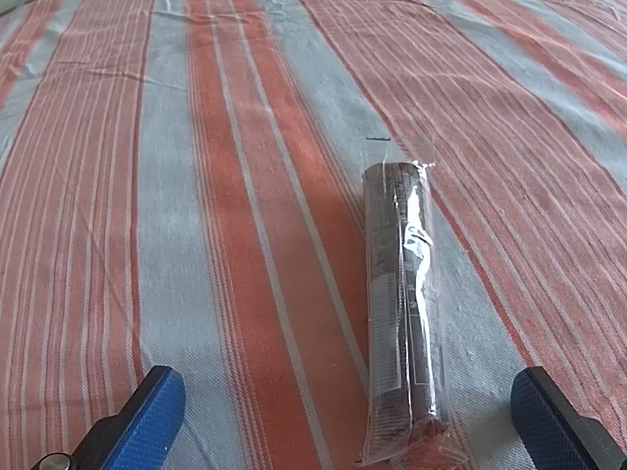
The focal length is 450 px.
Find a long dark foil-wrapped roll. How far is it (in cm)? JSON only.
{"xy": [405, 384], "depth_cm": 10.0}
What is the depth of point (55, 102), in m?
0.219
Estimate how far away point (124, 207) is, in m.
0.162
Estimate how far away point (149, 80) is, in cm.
22.2
